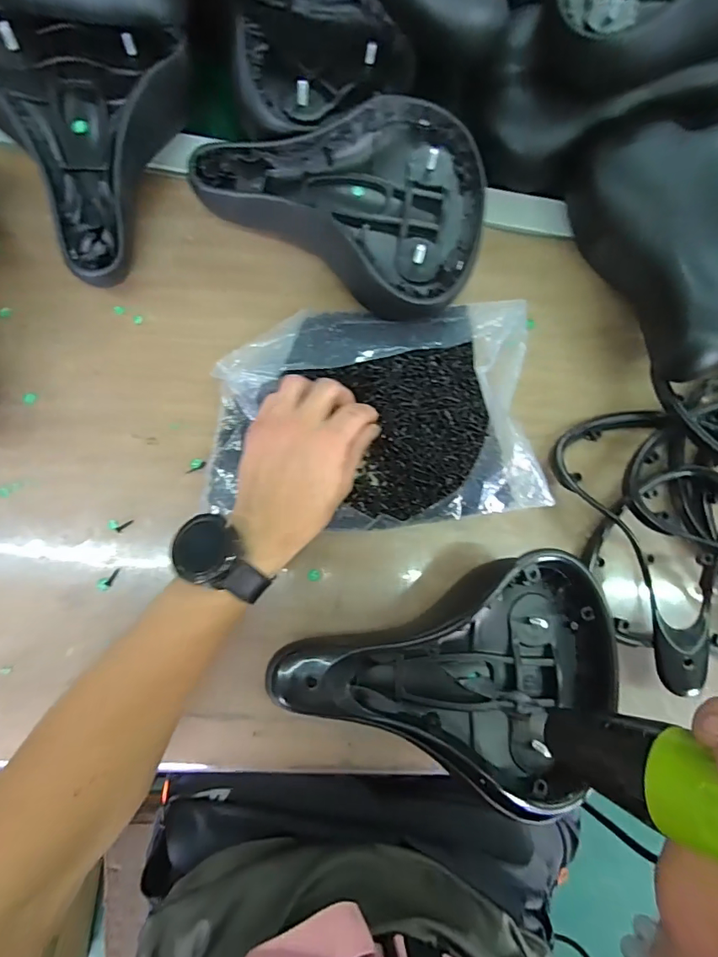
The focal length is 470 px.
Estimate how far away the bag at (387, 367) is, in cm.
39.2
